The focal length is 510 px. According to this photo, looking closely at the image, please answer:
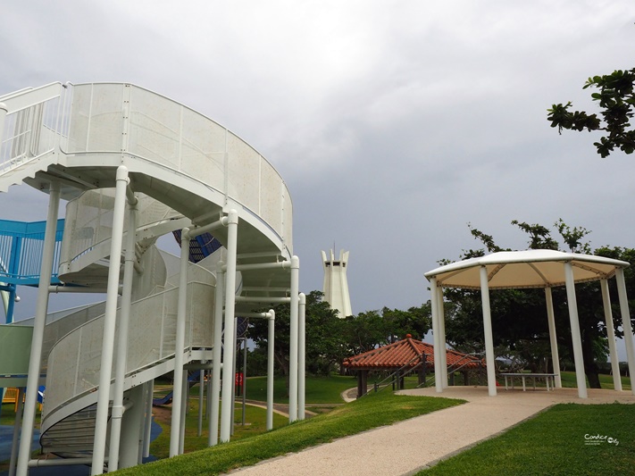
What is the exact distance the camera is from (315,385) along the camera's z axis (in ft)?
143

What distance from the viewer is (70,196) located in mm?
12477

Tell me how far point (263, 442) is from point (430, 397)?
24.9 feet

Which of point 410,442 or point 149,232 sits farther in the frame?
point 149,232

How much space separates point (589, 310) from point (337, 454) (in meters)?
17.9

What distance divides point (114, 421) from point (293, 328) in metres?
5.53

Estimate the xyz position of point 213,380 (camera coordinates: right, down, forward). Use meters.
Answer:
(-2.51, 3.43, 12.14)

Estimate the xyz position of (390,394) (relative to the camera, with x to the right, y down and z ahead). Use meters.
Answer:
(2.52, 5.39, 17.47)

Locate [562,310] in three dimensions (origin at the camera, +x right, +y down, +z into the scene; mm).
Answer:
(10585, 3132, 21989)

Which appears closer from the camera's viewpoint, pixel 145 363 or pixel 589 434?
pixel 589 434

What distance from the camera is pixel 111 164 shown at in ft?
33.1

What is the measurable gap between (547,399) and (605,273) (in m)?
4.96

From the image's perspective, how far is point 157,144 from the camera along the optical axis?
10542mm

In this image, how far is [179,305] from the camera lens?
1134cm

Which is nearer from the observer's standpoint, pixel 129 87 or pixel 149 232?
pixel 129 87

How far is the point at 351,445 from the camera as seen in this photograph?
774cm

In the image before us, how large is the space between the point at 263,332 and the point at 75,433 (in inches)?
1082

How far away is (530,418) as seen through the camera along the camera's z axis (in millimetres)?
10136

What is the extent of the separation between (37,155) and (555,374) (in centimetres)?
1678

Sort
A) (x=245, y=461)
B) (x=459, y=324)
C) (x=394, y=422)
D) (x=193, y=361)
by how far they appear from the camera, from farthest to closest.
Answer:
(x=459, y=324)
(x=193, y=361)
(x=394, y=422)
(x=245, y=461)

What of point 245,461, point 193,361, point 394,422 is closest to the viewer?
point 245,461

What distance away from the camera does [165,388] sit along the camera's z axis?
49126 millimetres

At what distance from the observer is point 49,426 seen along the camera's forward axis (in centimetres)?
1020
